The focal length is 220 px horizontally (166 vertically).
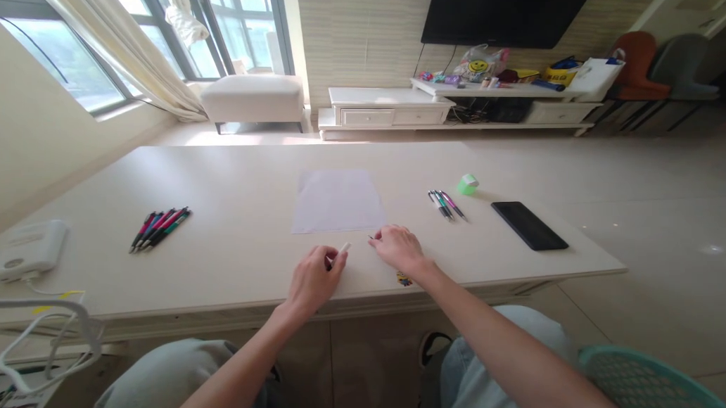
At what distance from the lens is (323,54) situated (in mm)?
1539

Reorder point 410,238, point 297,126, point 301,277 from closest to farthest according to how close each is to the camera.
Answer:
1. point 301,277
2. point 410,238
3. point 297,126

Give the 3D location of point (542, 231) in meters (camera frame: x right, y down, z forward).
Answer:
(0.380, 0.075, 0.496)

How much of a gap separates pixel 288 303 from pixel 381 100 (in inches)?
69.28

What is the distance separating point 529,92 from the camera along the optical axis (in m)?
1.655

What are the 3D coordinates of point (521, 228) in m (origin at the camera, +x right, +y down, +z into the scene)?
(0.343, 0.068, 0.502)

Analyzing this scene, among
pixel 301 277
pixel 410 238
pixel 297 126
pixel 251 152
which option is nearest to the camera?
pixel 301 277

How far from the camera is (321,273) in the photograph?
1.134 feet

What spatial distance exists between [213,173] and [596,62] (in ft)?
9.611

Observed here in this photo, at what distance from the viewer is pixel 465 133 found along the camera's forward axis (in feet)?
6.574

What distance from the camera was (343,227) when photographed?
0.491 meters

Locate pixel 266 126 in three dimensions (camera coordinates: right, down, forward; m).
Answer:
(-0.800, -0.850, 1.763)

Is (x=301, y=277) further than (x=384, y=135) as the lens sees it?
No

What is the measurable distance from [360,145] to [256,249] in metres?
1.355

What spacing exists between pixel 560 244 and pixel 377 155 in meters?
1.563

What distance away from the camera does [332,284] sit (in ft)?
1.141

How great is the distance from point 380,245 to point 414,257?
7.4 cm

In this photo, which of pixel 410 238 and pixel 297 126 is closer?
pixel 410 238

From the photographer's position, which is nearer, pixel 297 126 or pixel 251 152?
pixel 251 152

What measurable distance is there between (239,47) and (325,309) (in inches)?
181.97

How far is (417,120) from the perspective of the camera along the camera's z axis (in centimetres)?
164.7

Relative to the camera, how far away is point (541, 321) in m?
0.322

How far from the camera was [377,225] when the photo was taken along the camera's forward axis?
0.510 meters
